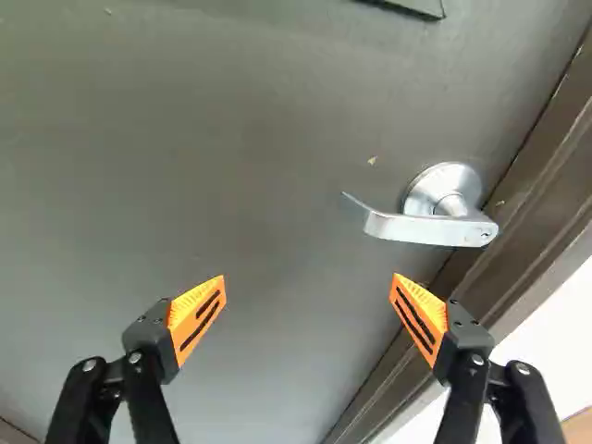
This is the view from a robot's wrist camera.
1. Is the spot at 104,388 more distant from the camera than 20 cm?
nope
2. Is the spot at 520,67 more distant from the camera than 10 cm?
yep
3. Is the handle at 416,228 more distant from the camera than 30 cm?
nope
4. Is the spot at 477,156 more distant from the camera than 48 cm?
nope
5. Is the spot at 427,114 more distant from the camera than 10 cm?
yep
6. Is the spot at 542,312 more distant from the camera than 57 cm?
nope
